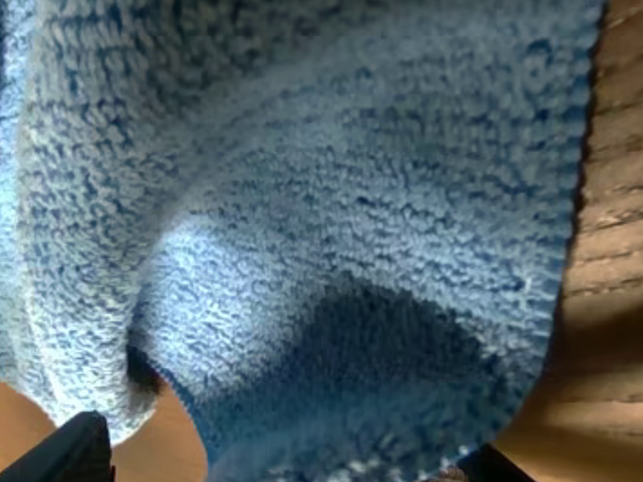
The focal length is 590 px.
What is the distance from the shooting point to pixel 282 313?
103mm

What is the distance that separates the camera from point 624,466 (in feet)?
0.270

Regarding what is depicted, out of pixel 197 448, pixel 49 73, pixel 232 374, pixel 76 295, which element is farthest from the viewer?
pixel 197 448

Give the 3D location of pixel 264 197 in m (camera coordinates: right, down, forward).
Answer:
(-0.009, -0.007, 0.089)

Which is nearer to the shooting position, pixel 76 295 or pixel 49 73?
pixel 49 73

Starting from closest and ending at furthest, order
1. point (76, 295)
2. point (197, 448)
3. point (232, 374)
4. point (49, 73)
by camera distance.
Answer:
point (49, 73), point (76, 295), point (232, 374), point (197, 448)

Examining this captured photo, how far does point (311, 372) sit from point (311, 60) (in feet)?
0.191

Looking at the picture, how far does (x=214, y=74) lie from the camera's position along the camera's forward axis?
6.7 centimetres

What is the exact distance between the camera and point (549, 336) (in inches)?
3.02

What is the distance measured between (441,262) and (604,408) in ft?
0.092

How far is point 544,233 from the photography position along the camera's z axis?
0.069 metres

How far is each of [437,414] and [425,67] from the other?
0.160ft

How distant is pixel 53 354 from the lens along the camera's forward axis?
0.371ft

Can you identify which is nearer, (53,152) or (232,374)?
(53,152)

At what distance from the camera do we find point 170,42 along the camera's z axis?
6.3cm

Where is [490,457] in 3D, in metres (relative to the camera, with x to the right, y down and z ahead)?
(0.022, 0.028, 0.079)

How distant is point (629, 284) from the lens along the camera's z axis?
0.222 feet

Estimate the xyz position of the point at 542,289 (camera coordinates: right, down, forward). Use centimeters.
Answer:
(2.6, 0.6, 7.3)

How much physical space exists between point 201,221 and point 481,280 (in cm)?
4.7

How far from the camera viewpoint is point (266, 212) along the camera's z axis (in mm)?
91

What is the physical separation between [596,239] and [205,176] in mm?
52

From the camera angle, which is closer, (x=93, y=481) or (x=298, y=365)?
(x=93, y=481)

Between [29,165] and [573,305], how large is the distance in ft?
0.236
